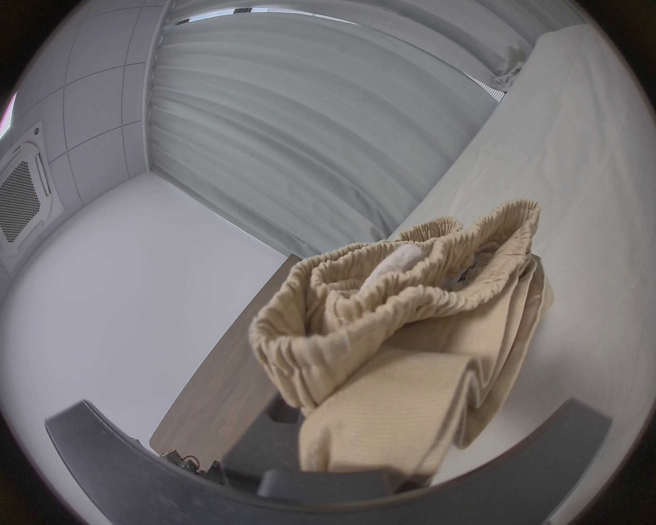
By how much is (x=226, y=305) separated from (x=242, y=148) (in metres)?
1.005

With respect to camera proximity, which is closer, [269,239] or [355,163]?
[355,163]

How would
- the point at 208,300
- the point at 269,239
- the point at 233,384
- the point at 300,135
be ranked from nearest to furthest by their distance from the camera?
1. the point at 233,384
2. the point at 300,135
3. the point at 208,300
4. the point at 269,239

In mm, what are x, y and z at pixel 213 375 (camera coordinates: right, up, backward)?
(-562, -554, -694)

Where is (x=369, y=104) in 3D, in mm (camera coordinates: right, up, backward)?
(193, 724, -626)

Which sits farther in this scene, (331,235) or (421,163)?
(331,235)

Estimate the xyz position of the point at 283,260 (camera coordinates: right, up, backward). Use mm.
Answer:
(-338, 19, -1358)

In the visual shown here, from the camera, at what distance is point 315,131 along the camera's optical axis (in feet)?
2.572

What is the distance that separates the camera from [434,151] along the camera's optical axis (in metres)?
0.667

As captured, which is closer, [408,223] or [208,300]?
[408,223]

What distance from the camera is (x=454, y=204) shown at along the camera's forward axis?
1.550 ft

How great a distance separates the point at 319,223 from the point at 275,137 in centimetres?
59.5

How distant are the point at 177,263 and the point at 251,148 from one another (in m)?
0.916

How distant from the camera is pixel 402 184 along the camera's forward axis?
0.826 m

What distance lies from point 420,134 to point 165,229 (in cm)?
181.7

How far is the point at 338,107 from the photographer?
672mm

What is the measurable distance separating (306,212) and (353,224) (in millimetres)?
315

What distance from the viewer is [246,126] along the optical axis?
852 mm

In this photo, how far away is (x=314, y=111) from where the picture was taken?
71.2 centimetres

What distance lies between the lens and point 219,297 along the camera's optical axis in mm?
995

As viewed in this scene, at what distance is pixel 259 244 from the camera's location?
1.377 meters

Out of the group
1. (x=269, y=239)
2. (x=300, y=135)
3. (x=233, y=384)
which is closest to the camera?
(x=233, y=384)

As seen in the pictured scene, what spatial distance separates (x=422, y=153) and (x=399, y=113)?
0.213 metres
